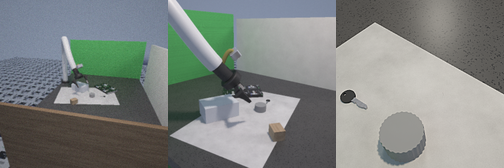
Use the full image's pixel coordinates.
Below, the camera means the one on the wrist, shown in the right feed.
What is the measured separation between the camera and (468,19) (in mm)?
362

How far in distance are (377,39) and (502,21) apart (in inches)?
7.86

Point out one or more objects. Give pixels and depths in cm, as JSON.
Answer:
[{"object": "cap", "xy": [403, 136], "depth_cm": 21.4}, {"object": "key", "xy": [351, 98], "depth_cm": 27.9}]

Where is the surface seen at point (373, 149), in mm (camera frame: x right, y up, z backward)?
(-50, -71, -236)

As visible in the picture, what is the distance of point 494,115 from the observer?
248mm

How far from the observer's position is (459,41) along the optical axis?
33.1cm

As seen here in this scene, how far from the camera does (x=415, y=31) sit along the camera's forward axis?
1.169ft

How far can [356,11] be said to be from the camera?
1.344ft

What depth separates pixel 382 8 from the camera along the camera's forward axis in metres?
0.41

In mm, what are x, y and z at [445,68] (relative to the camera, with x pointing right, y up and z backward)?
(34, 20, -299)

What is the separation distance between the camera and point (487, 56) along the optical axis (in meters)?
0.31

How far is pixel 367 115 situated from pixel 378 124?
0.02 m

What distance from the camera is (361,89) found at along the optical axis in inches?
11.45

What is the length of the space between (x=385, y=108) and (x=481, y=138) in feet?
0.39
